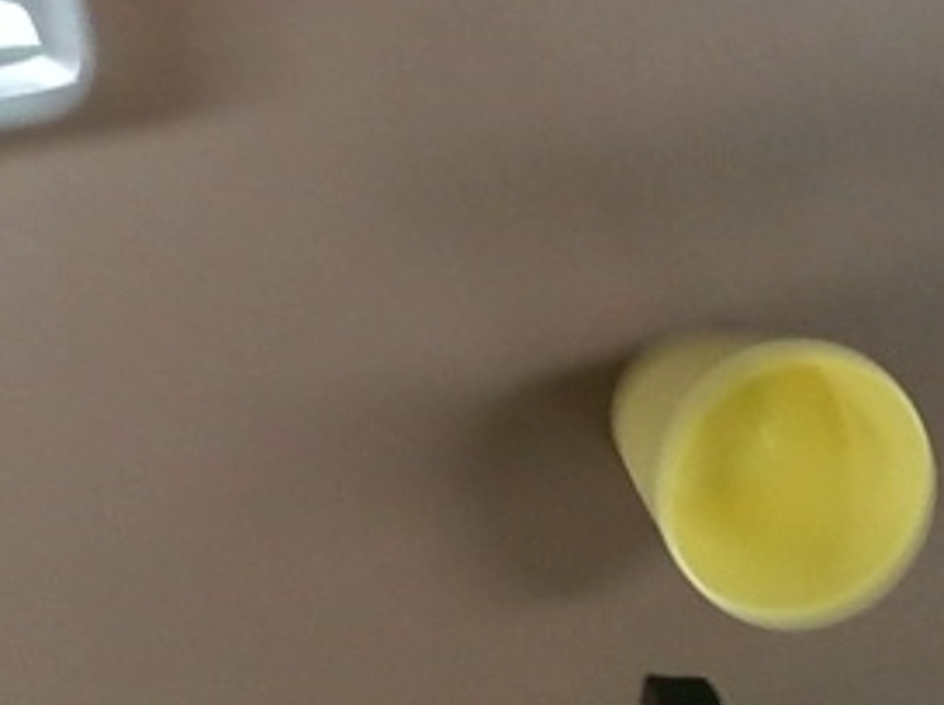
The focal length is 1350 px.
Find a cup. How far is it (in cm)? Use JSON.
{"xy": [776, 457], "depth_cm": 42.9}
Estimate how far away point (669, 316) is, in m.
0.44
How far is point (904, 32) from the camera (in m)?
0.44
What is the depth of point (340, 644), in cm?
45.0
